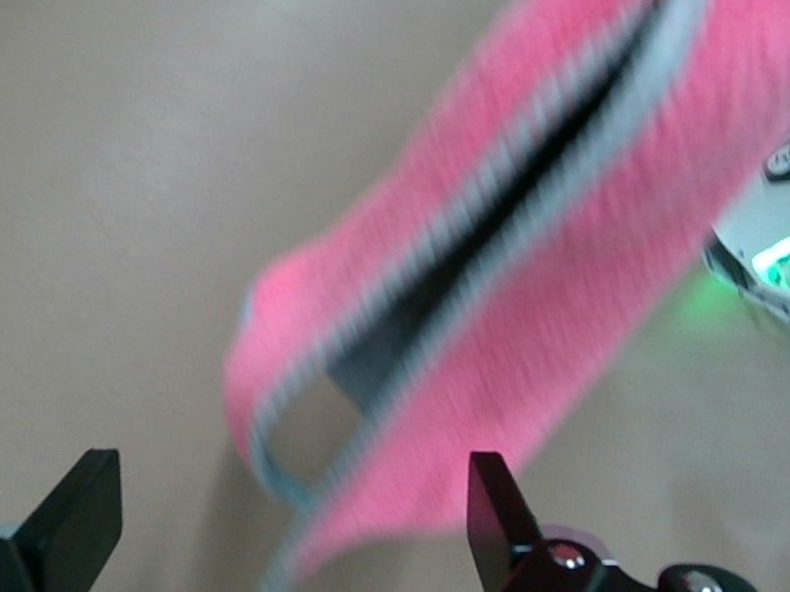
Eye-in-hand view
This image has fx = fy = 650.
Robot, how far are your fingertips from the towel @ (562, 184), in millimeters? 98 millimeters
